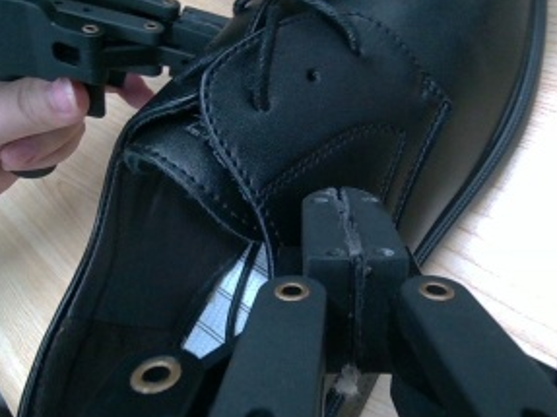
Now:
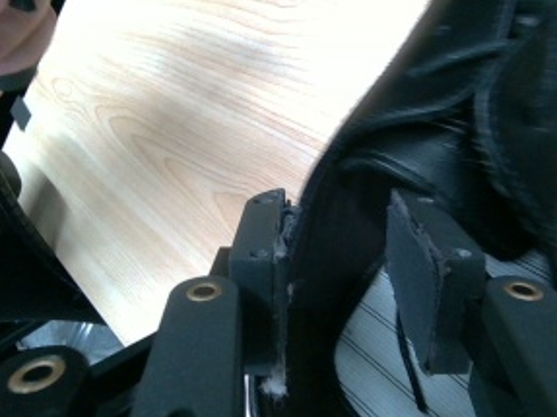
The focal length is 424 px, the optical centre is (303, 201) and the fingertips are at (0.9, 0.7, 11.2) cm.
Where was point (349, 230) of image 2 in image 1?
[173, 245]
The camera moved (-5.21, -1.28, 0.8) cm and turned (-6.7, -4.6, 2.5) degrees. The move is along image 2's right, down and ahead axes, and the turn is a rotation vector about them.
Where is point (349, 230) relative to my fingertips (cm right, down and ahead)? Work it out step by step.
Match in image 1: (173, 245)
Lens distortion: small
Corrected for the turn = (173, 245) rotated by (6.7, 4.6, -2.5) degrees = (211, 200)
Shift in x = 211 - 349 = -138 px
Pixels from centre = 211 - 303 = -92 px
Depth = (focal length × move right - pixels from centre × move ahead) / shift = (424 × (-5.21) - (-92) × 0.8) / (-138) = (-2209.04 - (-73.6)) / (-138) = -2135.44 / (-138) = 15.5 cm
Right of the camera = (x - centre x) × depth / focal length = (349 - 303) × 15.5 / 424 = 1.7 cm
Down from the camera = (y - centre y) × depth / focal length = (230 - 201) × 15.5 / 424 = 1.1 cm
From the fingertips = (right, down, depth) - fingertips = (1.7, 1.1, 15.5) - (0.9, 0.7, 11.2) = (0.8, 0.4, 4.3) cm
Between the fingers? no
